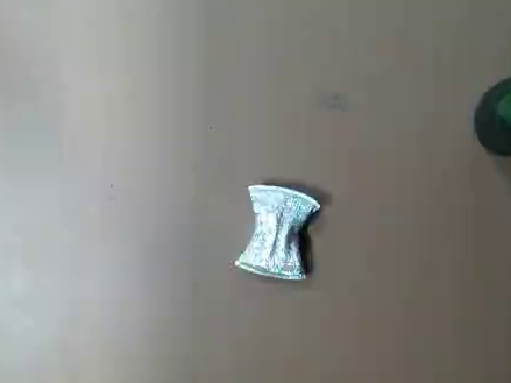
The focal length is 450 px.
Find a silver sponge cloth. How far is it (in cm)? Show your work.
Position in the image: (276, 231)
Edge pixels: (270, 276), (285, 188)
Size in the image = √((285 - 270)² + (276 - 188)²) = 89 px
True size ≈ 11.9 cm
Depth = focal length × true size / size in the image = 450 × 11.9 / 89 = 60.2 cm
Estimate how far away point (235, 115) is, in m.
0.591
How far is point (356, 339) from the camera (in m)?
0.631
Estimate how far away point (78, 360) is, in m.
0.651
